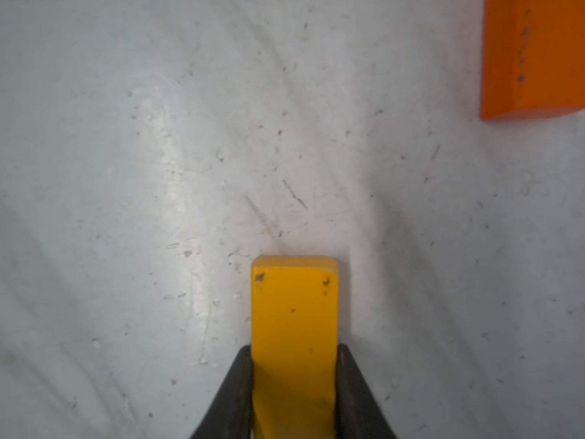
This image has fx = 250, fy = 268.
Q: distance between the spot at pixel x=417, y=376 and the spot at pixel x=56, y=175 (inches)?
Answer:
6.2 in
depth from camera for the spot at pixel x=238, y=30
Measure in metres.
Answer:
0.086 m
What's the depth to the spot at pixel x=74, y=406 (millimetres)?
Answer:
100 mm
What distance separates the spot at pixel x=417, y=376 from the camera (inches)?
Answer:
3.9 in
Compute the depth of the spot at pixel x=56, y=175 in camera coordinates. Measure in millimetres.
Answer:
91 mm
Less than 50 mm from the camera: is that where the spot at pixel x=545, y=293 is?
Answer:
No
